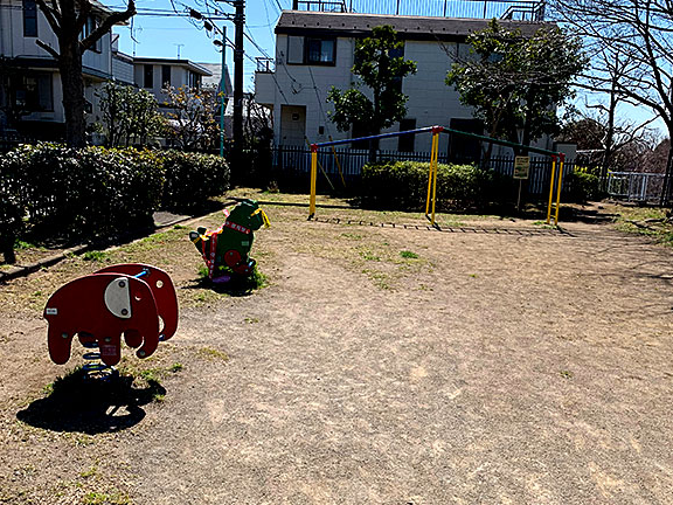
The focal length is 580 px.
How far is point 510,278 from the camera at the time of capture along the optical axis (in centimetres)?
840

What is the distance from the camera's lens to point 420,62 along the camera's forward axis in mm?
25250

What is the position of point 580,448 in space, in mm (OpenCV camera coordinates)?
(1478, 1188, 3516)

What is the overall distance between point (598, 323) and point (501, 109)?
50.0ft

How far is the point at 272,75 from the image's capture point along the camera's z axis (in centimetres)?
2506

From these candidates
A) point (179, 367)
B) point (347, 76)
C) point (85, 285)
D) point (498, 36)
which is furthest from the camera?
point (347, 76)

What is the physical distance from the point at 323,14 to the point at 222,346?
24.5m

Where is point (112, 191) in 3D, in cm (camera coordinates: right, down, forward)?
(-344, -94, 883)

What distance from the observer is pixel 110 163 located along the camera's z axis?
8.82 m

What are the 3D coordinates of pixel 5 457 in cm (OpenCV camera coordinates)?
(-173, 107, 300)

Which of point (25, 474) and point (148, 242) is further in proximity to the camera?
point (148, 242)

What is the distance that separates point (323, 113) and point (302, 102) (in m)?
1.06

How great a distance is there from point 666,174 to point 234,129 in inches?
639

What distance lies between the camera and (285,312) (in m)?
6.07

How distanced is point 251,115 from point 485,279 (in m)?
28.3

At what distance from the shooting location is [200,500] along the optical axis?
9.10ft

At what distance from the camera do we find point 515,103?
2091 cm

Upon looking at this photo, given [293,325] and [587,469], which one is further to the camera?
[293,325]

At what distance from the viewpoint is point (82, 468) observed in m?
2.96

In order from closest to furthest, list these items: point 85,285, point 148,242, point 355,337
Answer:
1. point 85,285
2. point 355,337
3. point 148,242

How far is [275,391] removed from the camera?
4.11 m

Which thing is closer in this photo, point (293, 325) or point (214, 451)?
point (214, 451)

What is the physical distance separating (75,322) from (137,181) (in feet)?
21.0
